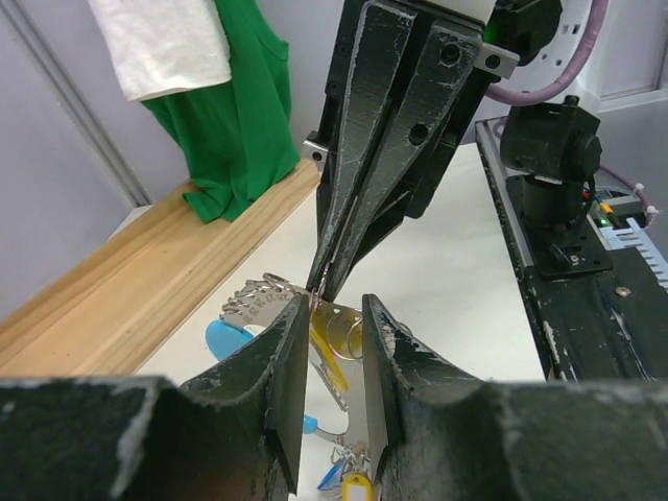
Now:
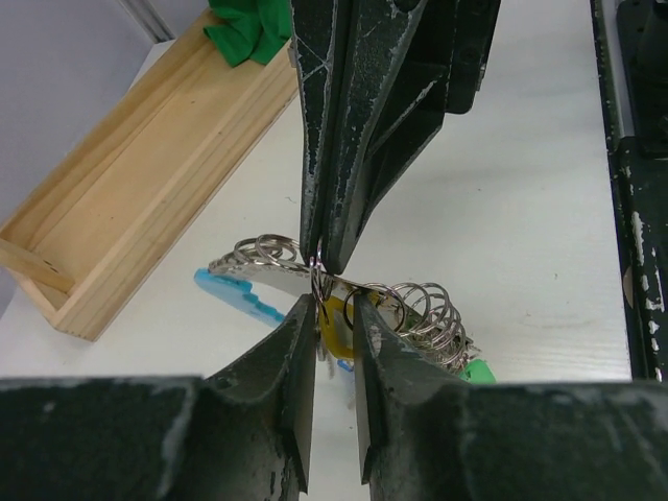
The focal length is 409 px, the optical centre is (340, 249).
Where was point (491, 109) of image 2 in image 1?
[422, 250]
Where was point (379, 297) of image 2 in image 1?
moved
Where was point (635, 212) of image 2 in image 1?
[545, 321]
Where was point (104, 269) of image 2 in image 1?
hidden
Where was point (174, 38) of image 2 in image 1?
[153, 203]
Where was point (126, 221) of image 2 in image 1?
[83, 357]
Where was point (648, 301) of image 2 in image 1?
hidden
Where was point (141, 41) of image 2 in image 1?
[122, 205]
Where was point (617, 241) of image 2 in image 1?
[536, 347]
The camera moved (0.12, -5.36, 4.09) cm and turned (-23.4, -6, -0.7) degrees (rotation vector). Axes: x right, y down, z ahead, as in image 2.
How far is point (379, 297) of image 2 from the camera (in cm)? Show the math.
In image 1: it moved, so can't triangulate
Estimated depth: about 14.7 cm
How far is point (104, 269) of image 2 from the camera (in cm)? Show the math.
In image 1: hidden, so can't triangulate
Estimated depth: about 42.6 cm
